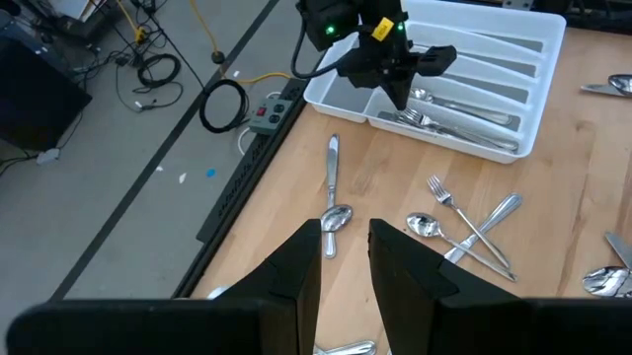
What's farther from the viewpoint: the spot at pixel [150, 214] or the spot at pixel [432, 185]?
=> The spot at pixel [150, 214].
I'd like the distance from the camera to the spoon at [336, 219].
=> 1.7 ft.
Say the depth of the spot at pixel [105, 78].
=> 7.4 ft.
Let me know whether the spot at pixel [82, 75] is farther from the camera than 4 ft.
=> Yes.
